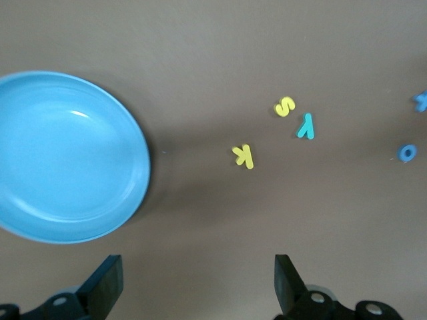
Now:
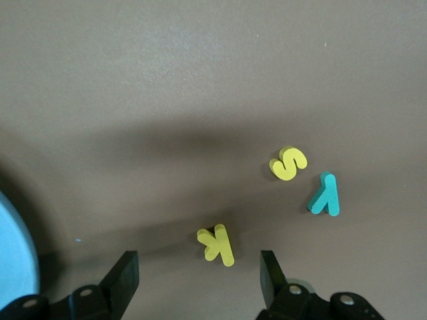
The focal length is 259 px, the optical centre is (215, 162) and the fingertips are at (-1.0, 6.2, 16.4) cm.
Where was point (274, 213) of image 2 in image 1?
[276, 136]
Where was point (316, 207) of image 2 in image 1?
[300, 133]
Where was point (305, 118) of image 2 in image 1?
[294, 79]
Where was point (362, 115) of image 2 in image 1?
[326, 78]
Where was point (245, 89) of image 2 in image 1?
[260, 63]
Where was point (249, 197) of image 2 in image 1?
[262, 126]
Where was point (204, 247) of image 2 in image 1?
[236, 156]
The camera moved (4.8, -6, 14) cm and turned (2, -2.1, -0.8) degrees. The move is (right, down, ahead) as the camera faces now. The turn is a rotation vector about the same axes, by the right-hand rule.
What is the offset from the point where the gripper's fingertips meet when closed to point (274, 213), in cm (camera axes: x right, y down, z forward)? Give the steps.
In image 1: (276, 136)
Lens distortion: small
With the camera's turn undone = (276, 136) rotated by (-2, 2.1, 0.8) degrees = (286, 146)
Disparity in y = 146 − 213 = -67 px
Pixels from centre = 146 − 162 = -16 px
Depth = (focal length × move down − pixels from centre × move ahead) / disparity = (259 × (-6) − (-16) × 14) / (-67) = (-1554 − (-224)) / (-67) = -1330 / (-67) = 19.9 cm
Right of the camera = (x − centre x) × depth / focal length = (274 − 215) × 19.9 / 259 = 4.5 cm
Down from the camera = (y − centre y) × depth / focal length = (213 − 162) × 19.9 / 259 = 3.9 cm
From the fingertips = (right, down, depth) − fingertips = (4.5, 3.9, 19.9) − (-1.0, 6.2, 16.4) = (5.5, -2.3, 3.5) cm
Between the fingers? no
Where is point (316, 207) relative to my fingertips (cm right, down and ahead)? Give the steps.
In image 1: (300, 133)
Lens distortion: small
With the camera's turn undone = (300, 133) rotated by (-2, 2.1, 0.8) degrees = (311, 143)
Disparity in y = 143 − 207 = -64 px
Pixels from centre = 143 − 162 = -19 px
Depth = (focal length × move down − pixels from centre × move ahead) / disparity = (259 × (-6) − (-19) × 14) / (-64) = (-1554 − (-266)) / (-64) = -1288 / (-64) = 20.1 cm
Right of the camera = (x − centre x) × depth / focal length = (316 − 215) × 20.1 / 259 = 7.8 cm
Down from the camera = (y − centre y) × depth / focal length = (207 − 162) × 20.1 / 259 = 3.5 cm
From the fingertips = (right, down, depth) − fingertips = (7.8, 3.5, 20.1) − (-1.0, 6.2, 16.4) = (8.8, -2.7, 3.7) cm
Between the fingers? no
